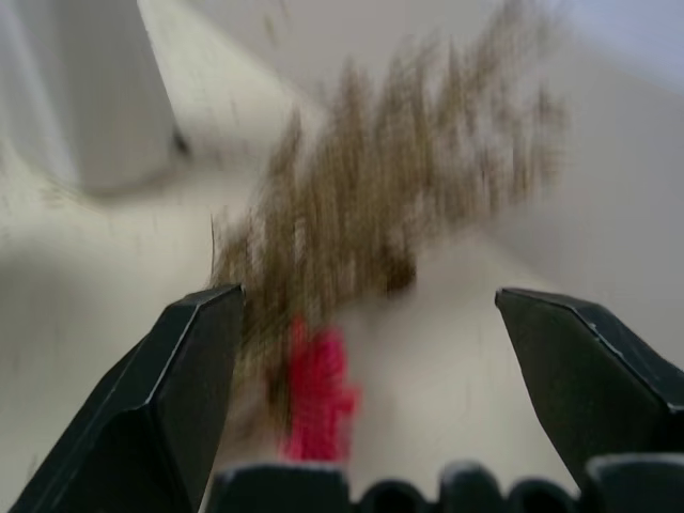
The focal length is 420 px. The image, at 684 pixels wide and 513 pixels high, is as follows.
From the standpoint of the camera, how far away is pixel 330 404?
0.15m

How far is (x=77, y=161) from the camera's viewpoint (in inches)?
8.33

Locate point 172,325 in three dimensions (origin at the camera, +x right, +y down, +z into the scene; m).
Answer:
(-0.028, 0.012, 0.071)

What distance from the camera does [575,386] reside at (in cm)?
7.4

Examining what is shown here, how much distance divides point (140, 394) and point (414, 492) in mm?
40

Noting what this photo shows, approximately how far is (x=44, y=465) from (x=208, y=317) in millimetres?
32

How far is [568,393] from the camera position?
7.6 cm

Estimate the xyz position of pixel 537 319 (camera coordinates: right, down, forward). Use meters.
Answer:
(0.041, 0.013, 0.086)

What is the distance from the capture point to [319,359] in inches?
6.35

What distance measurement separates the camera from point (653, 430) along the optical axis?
59 mm

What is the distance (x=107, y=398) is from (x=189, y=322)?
17 millimetres

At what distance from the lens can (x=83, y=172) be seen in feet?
0.71

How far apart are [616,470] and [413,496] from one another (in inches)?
0.98

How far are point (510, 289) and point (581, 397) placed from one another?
33 mm

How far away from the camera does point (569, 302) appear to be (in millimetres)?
79

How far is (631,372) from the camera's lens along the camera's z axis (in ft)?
0.20

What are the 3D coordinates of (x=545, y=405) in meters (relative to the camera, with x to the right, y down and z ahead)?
(0.042, 0.030, 0.083)
